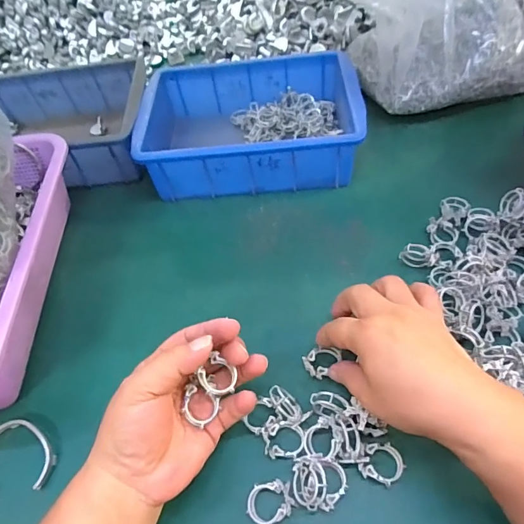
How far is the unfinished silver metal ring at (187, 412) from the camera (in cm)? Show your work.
Endpoints: (183, 398), (217, 415)
Actual size ≈ 2.5 cm
Size in pixels = √((217 - 183)² + (415 - 398)²) = 38 px
Focal length ≈ 400 px
Distance from the camera = focal length × actual size / size in pixels = 400 × 2.5 / 38 = 26.3 cm
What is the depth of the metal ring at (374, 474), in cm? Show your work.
Endpoints: (357, 466), (405, 466)
Actual size ≈ 3.3 cm
Size in pixels = 405 - 357 = 48 px
Distance from the camera = focal length × actual size / size in pixels = 400 × 3.3 / 48 = 27.5 cm
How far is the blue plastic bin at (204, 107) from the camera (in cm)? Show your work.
Endpoints: (132, 135), (366, 116)
Actual size ≈ 28.6 cm
Size in pixels = √((366 - 132)² + (135 - 116)²) = 235 px
Distance from the camera = focal length × actual size / size in pixels = 400 × 28.6 / 235 = 48.7 cm
